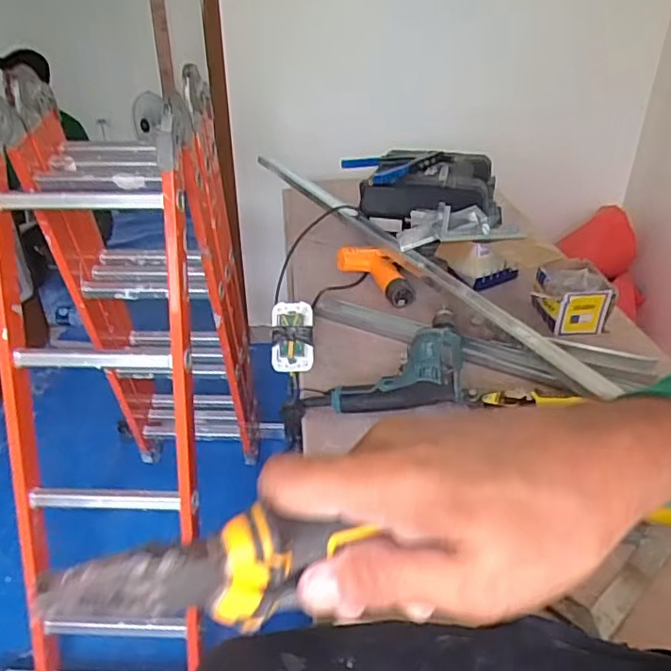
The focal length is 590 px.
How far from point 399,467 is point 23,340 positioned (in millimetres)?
946

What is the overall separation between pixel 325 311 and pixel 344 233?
293mm

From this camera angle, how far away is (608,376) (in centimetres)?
91.7

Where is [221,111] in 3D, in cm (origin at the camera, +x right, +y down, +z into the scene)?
(-34.2, -67.3, 176.7)

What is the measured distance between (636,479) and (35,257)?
2.45 m

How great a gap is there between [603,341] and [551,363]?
138mm

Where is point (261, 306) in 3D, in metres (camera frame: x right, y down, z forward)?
(-0.252, -0.097, 1.992)

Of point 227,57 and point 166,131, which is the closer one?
point 166,131

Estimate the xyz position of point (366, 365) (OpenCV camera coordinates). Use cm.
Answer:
(5.0, 4.9, 96.6)

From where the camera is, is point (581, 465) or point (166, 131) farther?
point (166, 131)

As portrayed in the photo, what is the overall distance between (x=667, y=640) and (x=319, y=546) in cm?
52.1

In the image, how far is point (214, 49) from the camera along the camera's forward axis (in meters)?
1.71

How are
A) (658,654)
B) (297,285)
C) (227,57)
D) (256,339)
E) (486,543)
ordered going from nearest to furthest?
(486,543), (658,654), (297,285), (227,57), (256,339)

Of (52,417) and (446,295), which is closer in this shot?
(446,295)

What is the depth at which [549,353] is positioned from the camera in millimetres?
939

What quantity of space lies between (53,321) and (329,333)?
5.773 feet

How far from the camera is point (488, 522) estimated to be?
0.21 meters

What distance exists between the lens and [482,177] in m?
1.43

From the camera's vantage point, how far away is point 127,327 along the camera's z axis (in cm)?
146.2

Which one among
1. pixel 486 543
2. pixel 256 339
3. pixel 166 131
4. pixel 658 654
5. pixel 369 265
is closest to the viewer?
pixel 486 543

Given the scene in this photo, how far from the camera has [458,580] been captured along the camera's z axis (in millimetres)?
208

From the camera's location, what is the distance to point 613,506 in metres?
0.22

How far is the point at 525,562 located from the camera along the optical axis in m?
0.21
